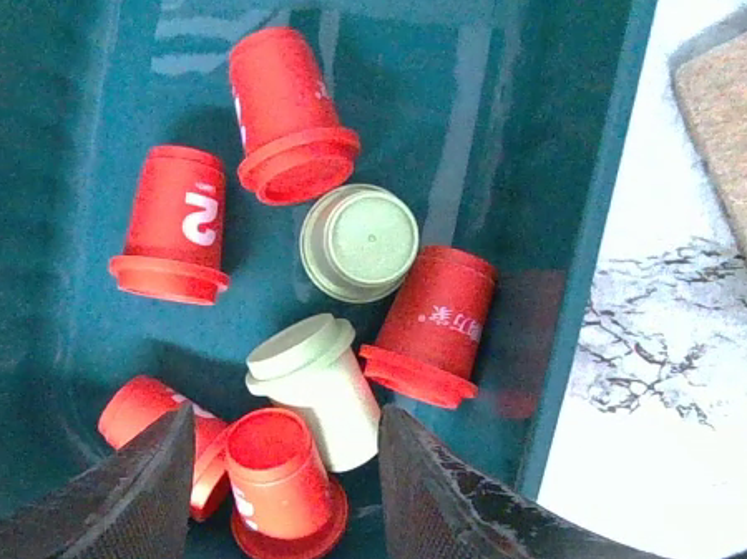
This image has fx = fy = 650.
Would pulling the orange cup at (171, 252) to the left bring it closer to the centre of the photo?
no

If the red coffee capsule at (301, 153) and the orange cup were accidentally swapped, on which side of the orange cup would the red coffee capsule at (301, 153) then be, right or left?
left

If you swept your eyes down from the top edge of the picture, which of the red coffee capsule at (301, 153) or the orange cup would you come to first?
the red coffee capsule

